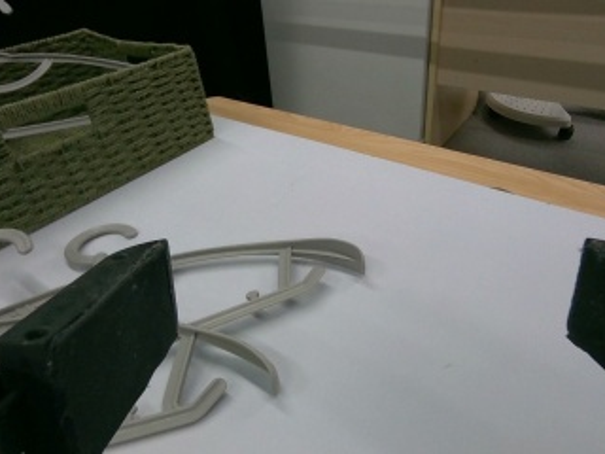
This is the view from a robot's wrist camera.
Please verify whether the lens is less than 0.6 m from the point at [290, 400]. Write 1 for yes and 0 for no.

1

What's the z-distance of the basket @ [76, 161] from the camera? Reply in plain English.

The image puts the basket @ [76, 161] at a depth of 0.447 m.

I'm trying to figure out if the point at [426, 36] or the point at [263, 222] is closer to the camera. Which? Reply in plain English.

Between the point at [426, 36] and the point at [263, 222], the one that comes first in depth is the point at [263, 222].

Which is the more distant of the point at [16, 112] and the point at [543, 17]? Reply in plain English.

Depth comparison of the point at [16, 112] and the point at [543, 17]: the farther is the point at [543, 17].

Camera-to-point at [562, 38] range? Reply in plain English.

Seen from the camera, the point at [562, 38] lies at a depth of 1.123 m.

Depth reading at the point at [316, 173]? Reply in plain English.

The distance between the camera and the point at [316, 173] comes out to 0.470 m.

